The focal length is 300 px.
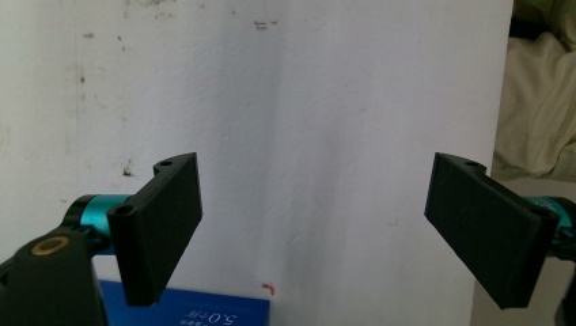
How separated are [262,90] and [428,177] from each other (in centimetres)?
12.9

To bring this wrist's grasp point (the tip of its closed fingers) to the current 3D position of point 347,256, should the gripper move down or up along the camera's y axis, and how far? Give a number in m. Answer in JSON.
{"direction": "down", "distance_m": 0.059}

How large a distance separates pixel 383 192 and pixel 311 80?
0.092m

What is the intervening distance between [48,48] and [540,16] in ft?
1.709

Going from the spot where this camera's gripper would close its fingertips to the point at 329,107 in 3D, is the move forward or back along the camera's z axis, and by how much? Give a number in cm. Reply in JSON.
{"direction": "forward", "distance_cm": 9.0}

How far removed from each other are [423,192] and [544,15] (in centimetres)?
33.6

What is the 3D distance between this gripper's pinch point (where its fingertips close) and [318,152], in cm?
9.5

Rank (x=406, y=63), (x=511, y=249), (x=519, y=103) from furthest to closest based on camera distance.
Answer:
1. (x=519, y=103)
2. (x=406, y=63)
3. (x=511, y=249)

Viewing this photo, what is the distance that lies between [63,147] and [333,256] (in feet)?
0.717

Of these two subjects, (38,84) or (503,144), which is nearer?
(38,84)

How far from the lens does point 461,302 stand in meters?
0.208

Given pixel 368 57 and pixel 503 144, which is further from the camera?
pixel 503 144

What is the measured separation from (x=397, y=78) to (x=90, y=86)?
22.0cm

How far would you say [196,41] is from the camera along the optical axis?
0.206 metres

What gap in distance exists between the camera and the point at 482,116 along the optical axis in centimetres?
19.6

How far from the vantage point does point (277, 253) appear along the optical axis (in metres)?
0.216

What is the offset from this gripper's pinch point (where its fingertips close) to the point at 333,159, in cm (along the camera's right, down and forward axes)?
(2.2, -1.0, 9.3)

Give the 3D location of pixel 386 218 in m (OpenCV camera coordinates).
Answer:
(0.069, 0.039, 0.207)

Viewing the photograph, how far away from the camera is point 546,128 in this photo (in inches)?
11.41

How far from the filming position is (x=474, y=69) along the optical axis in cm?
19.3

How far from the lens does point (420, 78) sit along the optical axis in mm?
196

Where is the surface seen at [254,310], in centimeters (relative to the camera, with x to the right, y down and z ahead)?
(-2.4, 10.3, 20.6)

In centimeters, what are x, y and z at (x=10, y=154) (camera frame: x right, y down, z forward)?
(-21.5, -0.7, 22.6)

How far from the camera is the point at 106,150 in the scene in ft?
0.720

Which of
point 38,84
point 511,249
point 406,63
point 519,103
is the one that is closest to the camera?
point 511,249

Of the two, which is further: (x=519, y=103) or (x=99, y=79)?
(x=519, y=103)

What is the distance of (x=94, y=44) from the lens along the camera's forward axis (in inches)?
8.36
